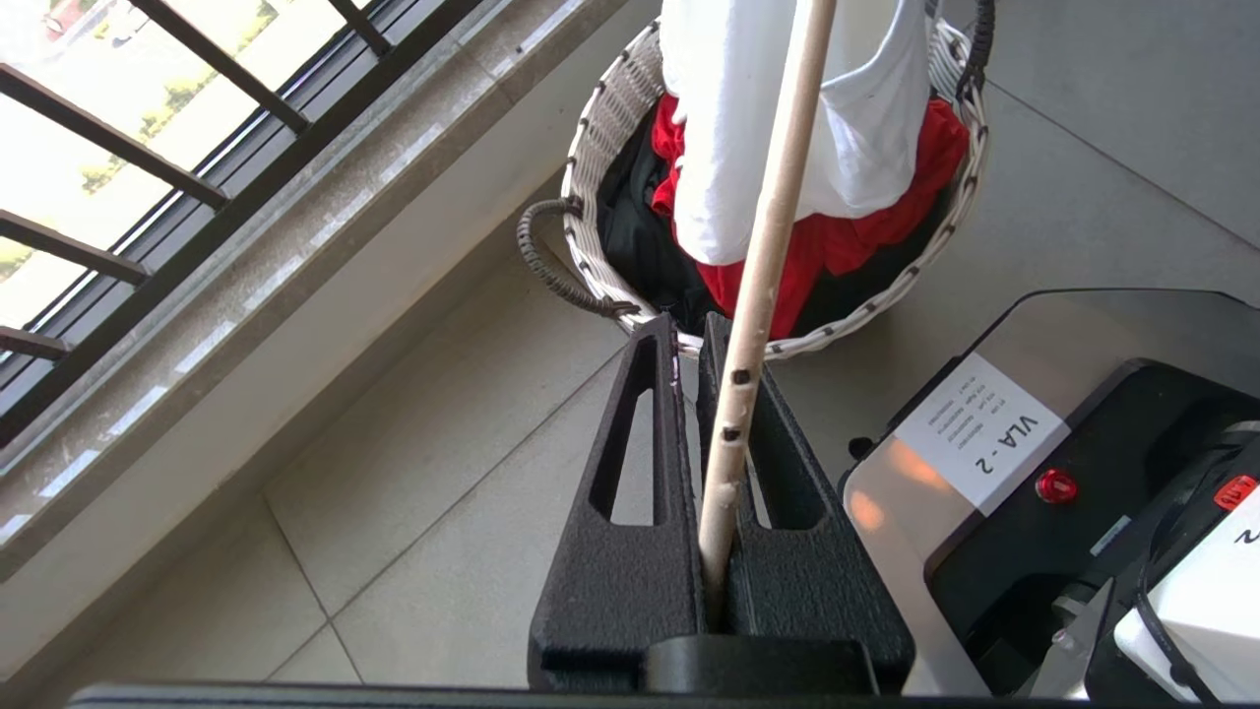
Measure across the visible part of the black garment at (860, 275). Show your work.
True size ≈ 14.0 cm
Opposite edges: (797, 318), (940, 222)
Size in the image = √((940 − 797)² + (318 − 222)²) = 172 px
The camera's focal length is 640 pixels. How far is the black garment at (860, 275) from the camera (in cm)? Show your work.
Depth = focal length × true size ÷ size in the image = 640 × 14.0 ÷ 172 = 52.1 cm
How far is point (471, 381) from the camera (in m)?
0.980
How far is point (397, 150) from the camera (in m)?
0.762
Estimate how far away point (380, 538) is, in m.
0.951
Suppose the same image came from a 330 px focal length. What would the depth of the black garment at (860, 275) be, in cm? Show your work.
Depth = focal length × true size ÷ size in the image = 330 × 14.0 ÷ 172 = 26.9 cm
